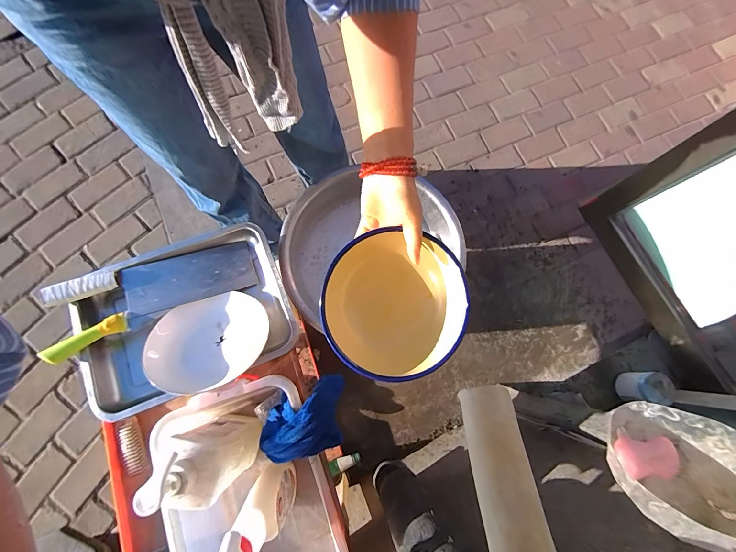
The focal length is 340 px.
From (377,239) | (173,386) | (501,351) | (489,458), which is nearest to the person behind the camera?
(489,458)

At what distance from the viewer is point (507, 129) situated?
133.6 cm

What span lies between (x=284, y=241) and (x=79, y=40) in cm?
40.3

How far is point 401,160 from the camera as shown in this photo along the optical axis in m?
0.36

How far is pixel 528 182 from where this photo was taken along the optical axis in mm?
1270

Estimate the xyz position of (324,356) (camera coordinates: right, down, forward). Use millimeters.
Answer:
(-139, 258, 1083)

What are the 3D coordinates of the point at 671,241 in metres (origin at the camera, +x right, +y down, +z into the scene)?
(0.823, -0.093, 0.927)

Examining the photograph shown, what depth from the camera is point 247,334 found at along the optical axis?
1.923ft

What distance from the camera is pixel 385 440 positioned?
1.01m

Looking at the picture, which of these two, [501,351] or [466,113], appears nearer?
[501,351]

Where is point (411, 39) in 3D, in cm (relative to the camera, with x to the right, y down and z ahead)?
(4.2, -23.1, 33.2)

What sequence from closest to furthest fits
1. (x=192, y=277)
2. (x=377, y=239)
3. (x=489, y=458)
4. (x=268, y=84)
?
(x=489, y=458) → (x=268, y=84) → (x=377, y=239) → (x=192, y=277)

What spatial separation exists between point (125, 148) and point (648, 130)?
6.542 feet

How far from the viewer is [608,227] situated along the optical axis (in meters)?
1.07

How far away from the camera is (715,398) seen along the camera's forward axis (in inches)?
35.04

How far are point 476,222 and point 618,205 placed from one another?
415 mm

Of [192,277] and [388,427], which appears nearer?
[192,277]

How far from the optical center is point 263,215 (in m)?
0.95

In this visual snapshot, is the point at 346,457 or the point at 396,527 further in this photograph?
the point at 346,457

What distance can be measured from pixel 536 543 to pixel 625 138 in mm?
1672

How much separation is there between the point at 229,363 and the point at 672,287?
116.9 centimetres

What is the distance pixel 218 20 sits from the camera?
0.19 m

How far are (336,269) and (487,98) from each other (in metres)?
1.32
